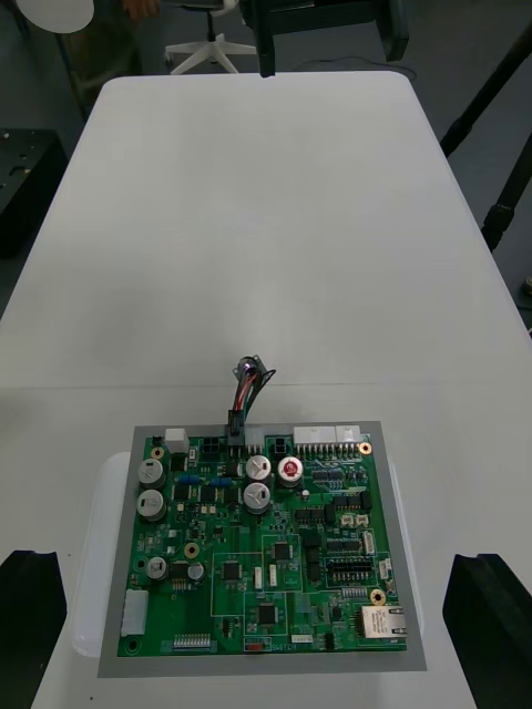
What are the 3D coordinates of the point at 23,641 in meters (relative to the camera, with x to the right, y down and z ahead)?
(-0.046, 0.055, 0.083)

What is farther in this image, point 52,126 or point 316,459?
point 52,126

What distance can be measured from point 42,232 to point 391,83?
84.0 cm

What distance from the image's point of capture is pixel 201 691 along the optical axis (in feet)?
1.24

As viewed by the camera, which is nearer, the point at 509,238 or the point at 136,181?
the point at 136,181

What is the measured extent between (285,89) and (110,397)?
83.4cm

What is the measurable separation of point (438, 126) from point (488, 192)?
1.821 ft

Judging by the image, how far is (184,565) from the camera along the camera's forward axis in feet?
0.93

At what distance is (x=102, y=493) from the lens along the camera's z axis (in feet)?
1.51

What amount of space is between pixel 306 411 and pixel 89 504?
264 millimetres

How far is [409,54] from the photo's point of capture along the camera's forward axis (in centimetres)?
282.8

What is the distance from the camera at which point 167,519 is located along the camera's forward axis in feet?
0.99

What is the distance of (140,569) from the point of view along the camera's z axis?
0.933 ft

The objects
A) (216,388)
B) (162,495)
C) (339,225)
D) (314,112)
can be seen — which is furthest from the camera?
(314,112)

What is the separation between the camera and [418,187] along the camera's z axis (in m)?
0.77

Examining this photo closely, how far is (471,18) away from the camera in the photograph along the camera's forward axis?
3140mm

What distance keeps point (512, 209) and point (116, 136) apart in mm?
860

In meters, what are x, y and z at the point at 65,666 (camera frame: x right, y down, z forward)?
(-0.173, 0.278, 0.384)

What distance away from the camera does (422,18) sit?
10.431 ft

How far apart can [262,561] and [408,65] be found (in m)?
3.30

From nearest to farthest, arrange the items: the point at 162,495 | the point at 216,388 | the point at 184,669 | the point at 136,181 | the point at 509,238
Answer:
the point at 184,669, the point at 162,495, the point at 216,388, the point at 136,181, the point at 509,238

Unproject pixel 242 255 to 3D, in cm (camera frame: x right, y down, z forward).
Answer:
(-2.8, -15.7, 68.1)

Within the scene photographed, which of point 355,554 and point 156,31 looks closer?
point 355,554
